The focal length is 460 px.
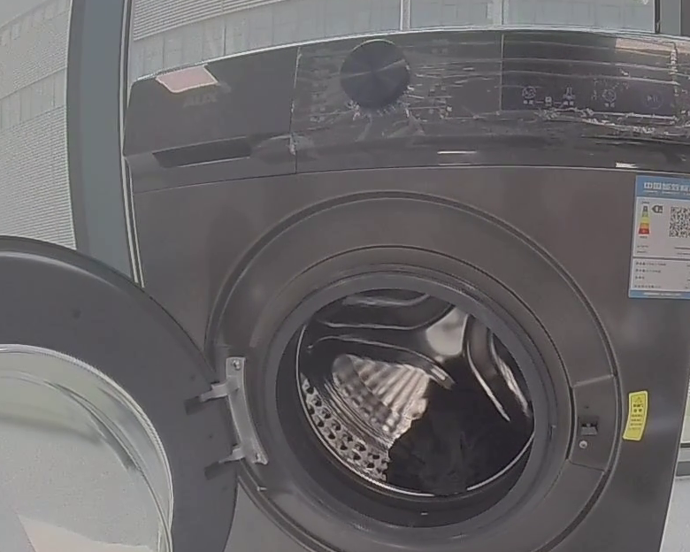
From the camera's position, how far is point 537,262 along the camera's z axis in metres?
0.382

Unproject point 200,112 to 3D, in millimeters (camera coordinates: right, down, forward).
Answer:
(-151, -162, 476)

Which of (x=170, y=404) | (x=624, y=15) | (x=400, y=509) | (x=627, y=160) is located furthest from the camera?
(x=624, y=15)

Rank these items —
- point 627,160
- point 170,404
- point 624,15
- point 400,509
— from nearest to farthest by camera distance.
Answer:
1. point 627,160
2. point 170,404
3. point 400,509
4. point 624,15

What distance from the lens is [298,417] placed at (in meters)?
0.560

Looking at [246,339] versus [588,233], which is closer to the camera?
[588,233]

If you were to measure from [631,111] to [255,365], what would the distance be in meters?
0.450

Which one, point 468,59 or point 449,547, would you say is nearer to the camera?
point 468,59

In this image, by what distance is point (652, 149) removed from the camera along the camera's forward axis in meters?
0.323

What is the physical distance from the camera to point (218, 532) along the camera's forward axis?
49.1 centimetres

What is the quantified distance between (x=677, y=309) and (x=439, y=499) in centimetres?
37.6

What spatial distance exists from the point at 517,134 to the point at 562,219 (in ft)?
0.271

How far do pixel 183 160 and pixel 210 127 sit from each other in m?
0.049

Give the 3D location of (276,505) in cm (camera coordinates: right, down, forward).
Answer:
(-10.1, 28.1, 55.6)

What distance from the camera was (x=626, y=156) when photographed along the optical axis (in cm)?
33.2

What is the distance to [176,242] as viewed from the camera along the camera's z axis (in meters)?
0.522

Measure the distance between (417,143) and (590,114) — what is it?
0.150 metres

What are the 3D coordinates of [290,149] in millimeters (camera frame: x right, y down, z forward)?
(-54, -116, 444)

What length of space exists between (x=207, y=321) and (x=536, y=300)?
352 millimetres

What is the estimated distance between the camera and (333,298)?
1.516 feet

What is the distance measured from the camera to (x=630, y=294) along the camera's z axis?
350 mm

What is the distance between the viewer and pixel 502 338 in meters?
0.406

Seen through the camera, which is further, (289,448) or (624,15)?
(624,15)
